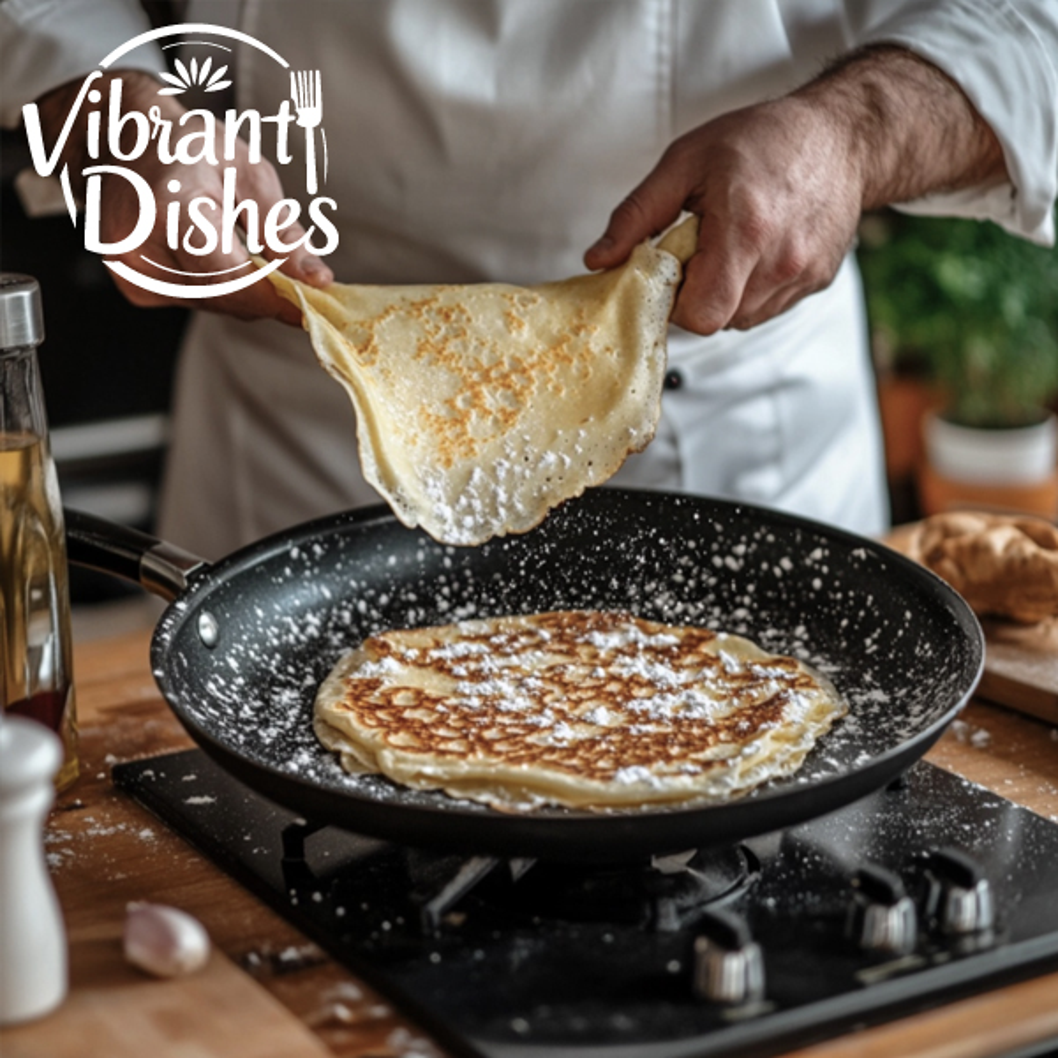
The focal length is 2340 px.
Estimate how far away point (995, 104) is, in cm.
97.5
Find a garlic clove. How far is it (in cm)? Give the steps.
Pixel: (164, 940)
Opposite edges: (126, 923), (207, 960)
Span in pixels = √((207 − 126)² + (960 − 923)²) = 89 px
True span ≈ 2.7 cm
Depth = focal length × true span / span in pixels = 2340 × 2.7 / 89 = 71.0 cm
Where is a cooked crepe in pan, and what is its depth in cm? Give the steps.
Pixel: (573, 711)
Opposite edges: (320, 706), (838, 716)
Span in pixels = √((838 − 320)² + (716 − 706)²) = 518 px
True span ≈ 18.9 cm
Depth = focal length × true span / span in pixels = 2340 × 18.9 / 518 = 85.4 cm
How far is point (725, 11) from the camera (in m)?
1.005
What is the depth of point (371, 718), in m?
0.843
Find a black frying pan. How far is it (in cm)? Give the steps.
Pixel: (568, 559)
Opposite edges: (152, 644), (977, 658)
Span in pixels = √((977 − 152)² + (658 − 644)²) = 825 px
True span ≈ 32.1 cm
Depth = focal length × true span / span in pixels = 2340 × 32.1 / 825 = 91.0 cm
